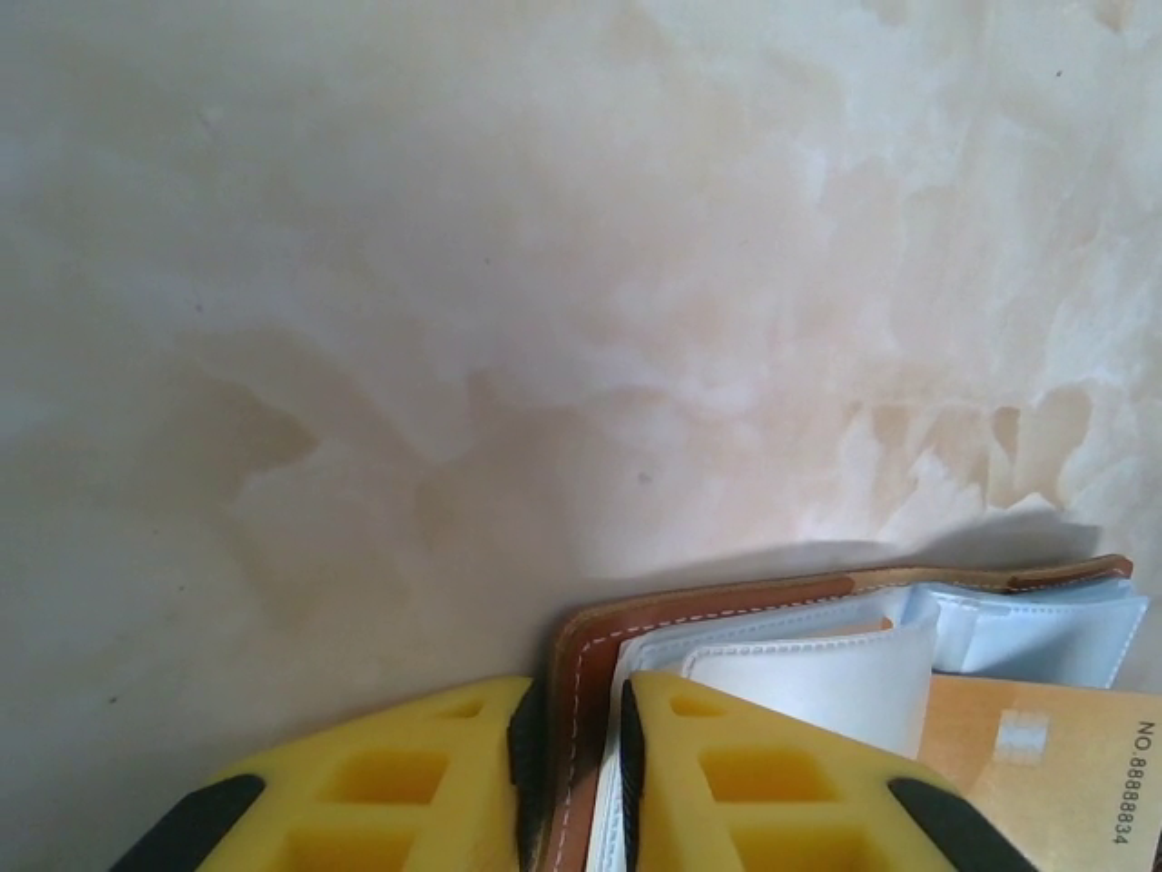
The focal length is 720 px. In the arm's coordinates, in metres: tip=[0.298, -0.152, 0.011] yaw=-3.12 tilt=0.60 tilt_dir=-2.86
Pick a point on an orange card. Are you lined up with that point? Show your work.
Orange card: pixel (1043, 772)
Spot straight below the gripper: (575, 702)
Gap right in the image ≈ 0.083 m
Gap up in the image ≈ -0.034 m
Image right, in the arm's axes = (cos(yaw), sin(yaw)) = (cos(-3.12), sin(-3.12)) = (-1.000, -0.022)
Image up, in the arm's axes = (-sin(yaw), cos(yaw)) = (0.022, -1.000)
Move = gap right × image right + gap up × image up = 0.083 × (-1.000, -0.022) + (-0.034) × (0.022, -1.000) = (-0.084, 0.032) m
New position = tip + move = (0.298, -0.152) + (-0.084, 0.032) = (0.214, -0.120) m
Distance to move = √((-0.084)² + 0.032²) = 0.090 m
Lined up (within 0.02 m)? 0.090 ≥ 0.02, so no
